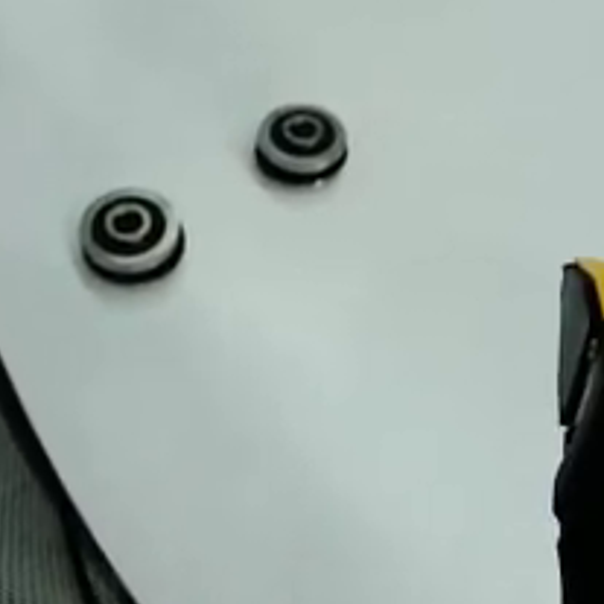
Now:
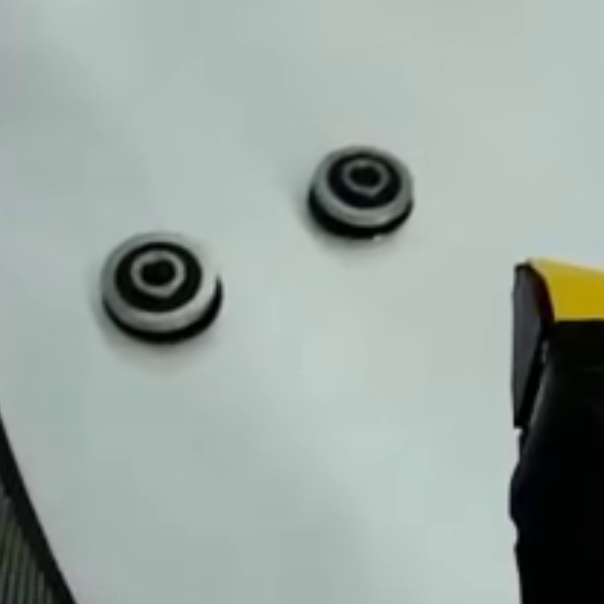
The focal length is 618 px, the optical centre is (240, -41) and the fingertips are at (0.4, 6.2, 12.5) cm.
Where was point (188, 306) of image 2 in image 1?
[156, 249]
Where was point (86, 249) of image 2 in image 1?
[63, 205]
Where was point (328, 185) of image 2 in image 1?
[271, 138]
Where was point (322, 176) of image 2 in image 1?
[265, 131]
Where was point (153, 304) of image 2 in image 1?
[124, 249]
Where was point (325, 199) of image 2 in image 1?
[269, 151]
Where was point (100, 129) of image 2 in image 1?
[65, 101]
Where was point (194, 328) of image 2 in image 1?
[162, 268]
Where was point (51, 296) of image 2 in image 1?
[34, 246]
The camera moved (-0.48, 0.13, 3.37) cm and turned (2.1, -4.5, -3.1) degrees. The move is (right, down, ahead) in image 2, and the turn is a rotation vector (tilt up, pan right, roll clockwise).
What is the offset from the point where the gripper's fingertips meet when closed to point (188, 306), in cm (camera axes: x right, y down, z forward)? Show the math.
In image 1: (156, 249)
Lens distortion: too large to triangulate
Estimated depth ≈ 18.8 cm
Right of the camera ≈ -1.8 cm
Down from the camera ≈ 11.9 cm
From the fingertips = (right, down, depth) - fingertips = (-1.8, 11.9, 18.8) - (0.4, 6.2, 12.5) = (-2.2, 5.7, 6.3) cm
Between the fingers? no
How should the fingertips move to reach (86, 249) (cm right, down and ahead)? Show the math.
In image 1: (63, 205)
Lens distortion: too large to triangulate
Estimated depth ≈ 22.5 cm
Right of the camera ≈ -6.2 cm
Down from the camera ≈ 11.7 cm
From the fingertips = (right, down, depth) - fingertips = (-6.2, 11.7, 22.5) - (0.4, 6.2, 12.5) = (-6.6, 5.5, 10.0) cm
Between the fingers? no
